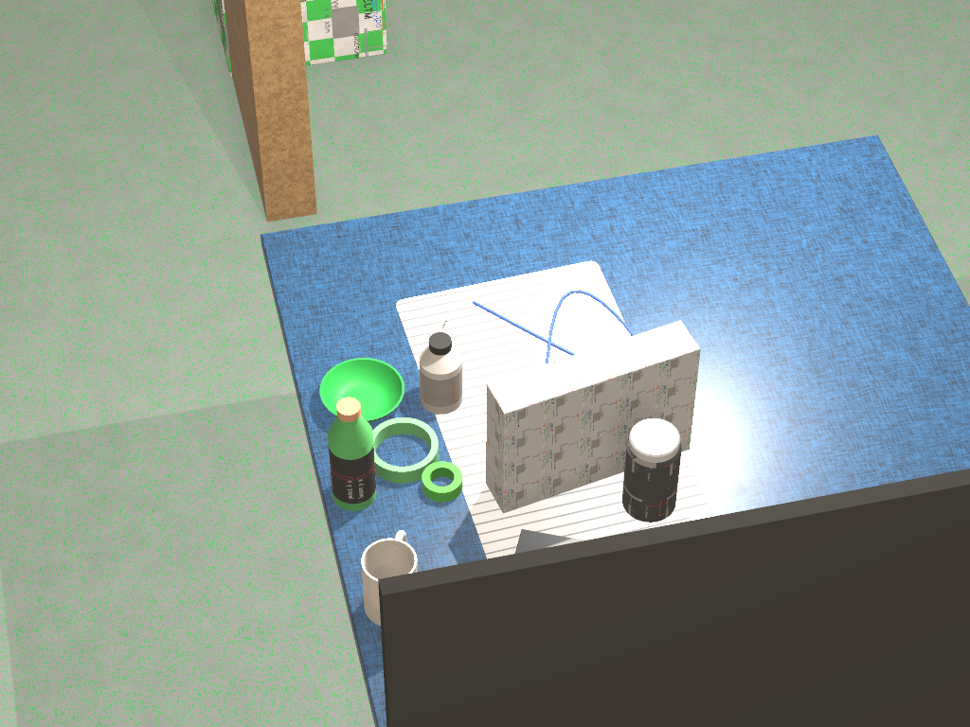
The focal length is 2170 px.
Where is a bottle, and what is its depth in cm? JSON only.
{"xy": [351, 457], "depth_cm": 272.5}
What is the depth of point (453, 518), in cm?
279.7
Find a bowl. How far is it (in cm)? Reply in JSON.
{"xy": [364, 385], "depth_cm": 294.5}
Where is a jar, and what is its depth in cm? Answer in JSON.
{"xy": [652, 469], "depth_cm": 270.6}
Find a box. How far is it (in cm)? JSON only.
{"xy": [585, 414], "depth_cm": 272.4}
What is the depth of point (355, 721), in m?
3.616
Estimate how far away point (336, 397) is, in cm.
292.8
